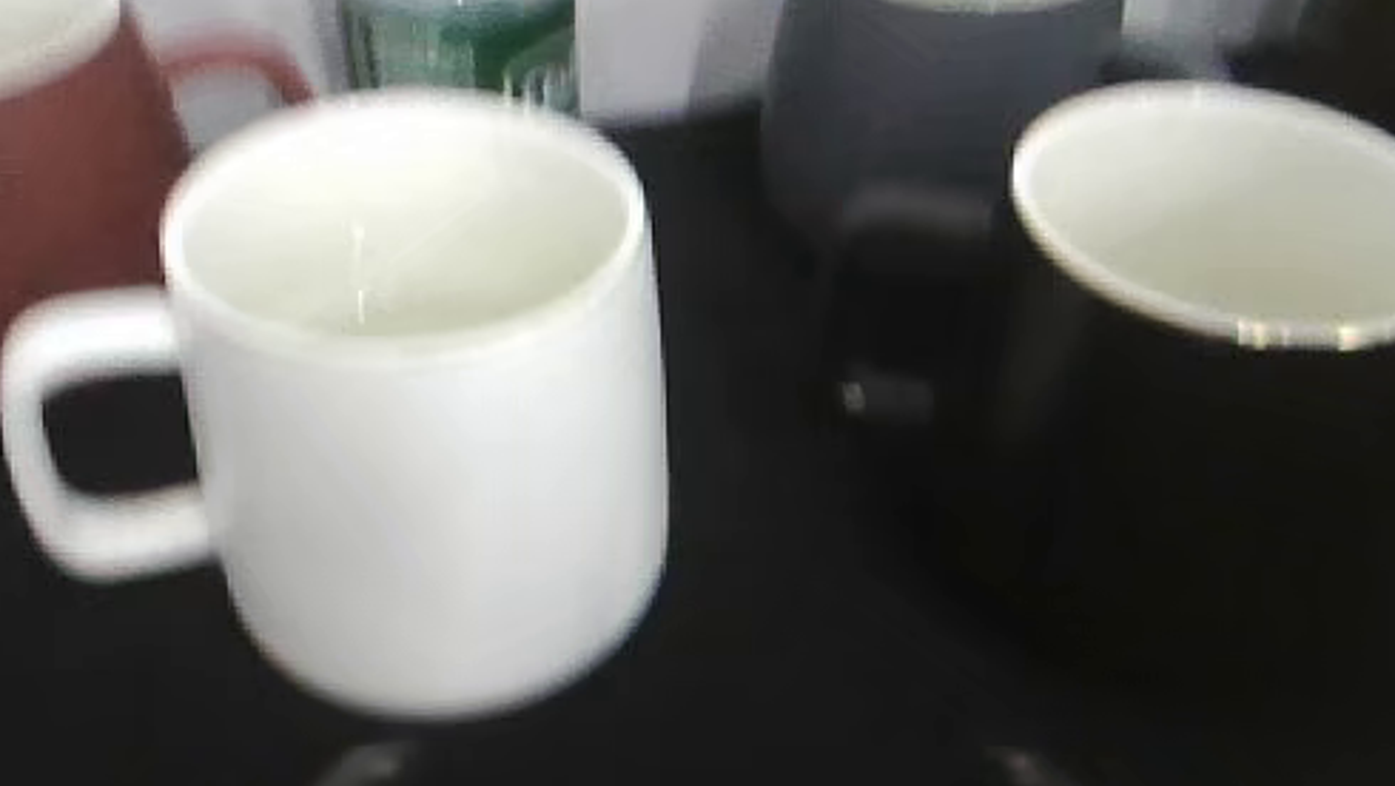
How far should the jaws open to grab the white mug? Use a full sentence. The real-world width of the white mug is close to 11.2 cm.
